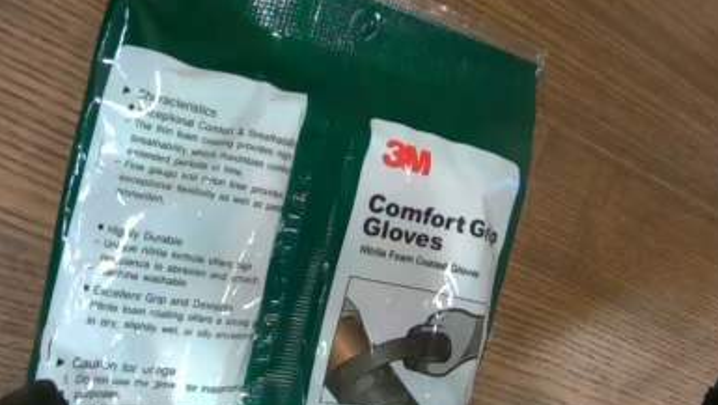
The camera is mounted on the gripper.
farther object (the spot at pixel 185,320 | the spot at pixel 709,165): the spot at pixel 709,165
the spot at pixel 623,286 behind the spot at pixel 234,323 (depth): 74 mm
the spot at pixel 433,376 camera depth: 189 mm
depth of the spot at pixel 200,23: 169 mm
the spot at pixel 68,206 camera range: 158 mm
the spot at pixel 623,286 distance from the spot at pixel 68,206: 203 mm
